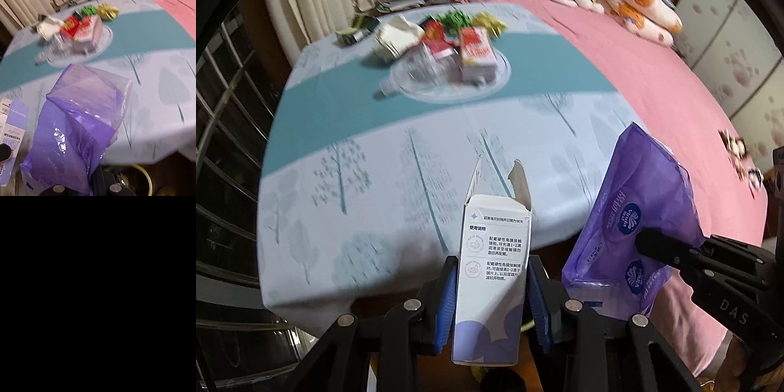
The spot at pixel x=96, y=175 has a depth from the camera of 8 cm.
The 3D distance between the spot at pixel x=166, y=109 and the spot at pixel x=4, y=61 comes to 58 cm.
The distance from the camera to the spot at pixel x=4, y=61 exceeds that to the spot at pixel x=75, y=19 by 7 cm.
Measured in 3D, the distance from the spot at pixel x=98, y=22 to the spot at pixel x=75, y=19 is 10 cm.
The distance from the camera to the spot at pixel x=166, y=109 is 22 cm.
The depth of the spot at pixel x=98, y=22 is 37 cm.
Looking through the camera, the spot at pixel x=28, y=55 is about 45 cm away.
